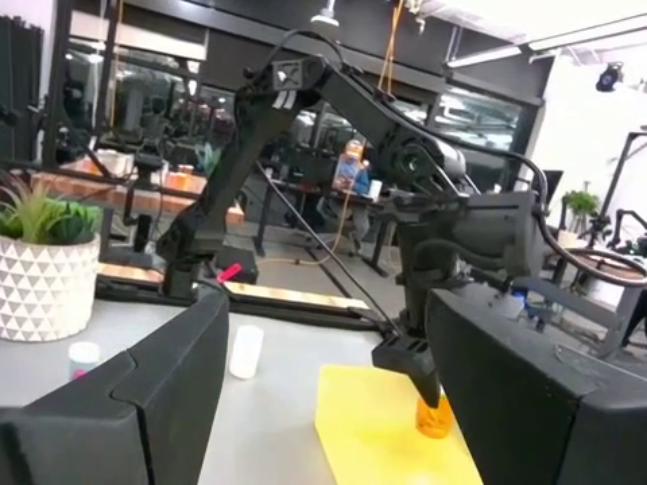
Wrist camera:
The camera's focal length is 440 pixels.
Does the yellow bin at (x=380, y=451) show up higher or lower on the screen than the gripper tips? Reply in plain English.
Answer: In the image, the yellow bin at (x=380, y=451) appears lower than the gripper tips.
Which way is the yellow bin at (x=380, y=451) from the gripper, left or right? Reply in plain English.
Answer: Horizontally, the yellow bin at (x=380, y=451) is offset from the gripper to the right.
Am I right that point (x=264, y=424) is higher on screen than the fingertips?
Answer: No.
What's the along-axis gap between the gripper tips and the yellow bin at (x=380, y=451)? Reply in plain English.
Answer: Moving straight along its axis, the tool tip reaches the level of the yellow bin at (x=380, y=451) after 263 mm.
